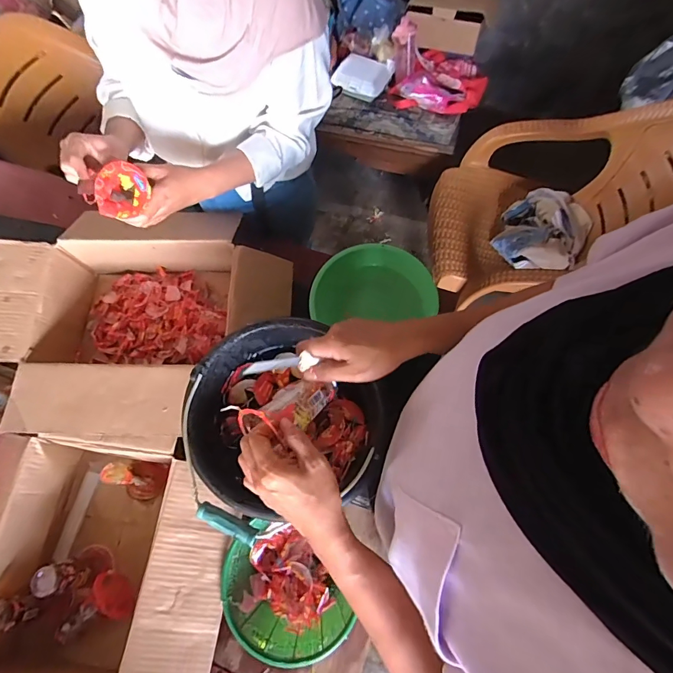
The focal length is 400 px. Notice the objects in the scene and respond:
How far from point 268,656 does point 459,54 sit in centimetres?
182.3

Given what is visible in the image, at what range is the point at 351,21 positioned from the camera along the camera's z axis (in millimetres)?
1469

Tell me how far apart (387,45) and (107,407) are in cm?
151.2

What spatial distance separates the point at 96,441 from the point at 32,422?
0.112 metres

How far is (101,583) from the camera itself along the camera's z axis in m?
0.637

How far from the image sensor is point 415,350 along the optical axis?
17.06 inches

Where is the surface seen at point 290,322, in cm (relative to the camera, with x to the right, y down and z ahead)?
(-6.9, -2.1, 60.1)

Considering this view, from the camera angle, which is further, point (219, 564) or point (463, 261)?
point (463, 261)

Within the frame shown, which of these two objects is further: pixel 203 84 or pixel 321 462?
pixel 203 84

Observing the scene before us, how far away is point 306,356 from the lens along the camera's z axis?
0.447 metres

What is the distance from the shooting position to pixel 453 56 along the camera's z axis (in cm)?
148.1

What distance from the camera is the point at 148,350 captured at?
2.619 feet

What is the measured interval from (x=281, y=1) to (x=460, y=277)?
0.896 m

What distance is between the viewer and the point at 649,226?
294 millimetres

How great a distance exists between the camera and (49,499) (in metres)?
0.666

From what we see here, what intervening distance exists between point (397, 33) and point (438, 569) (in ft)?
5.499

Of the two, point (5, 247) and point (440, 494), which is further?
point (5, 247)

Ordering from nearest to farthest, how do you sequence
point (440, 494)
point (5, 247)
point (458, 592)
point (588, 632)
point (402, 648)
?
point (588, 632) < point (458, 592) < point (440, 494) < point (402, 648) < point (5, 247)

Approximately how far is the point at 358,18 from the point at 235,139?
116.2 centimetres

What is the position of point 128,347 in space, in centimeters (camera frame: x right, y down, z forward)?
(-41.2, 2.2, 80.3)

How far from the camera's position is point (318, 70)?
596 mm

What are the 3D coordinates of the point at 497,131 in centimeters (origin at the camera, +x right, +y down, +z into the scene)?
(51.3, -65.4, 128.9)

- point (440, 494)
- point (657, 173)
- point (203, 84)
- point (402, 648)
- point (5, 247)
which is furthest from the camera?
point (657, 173)
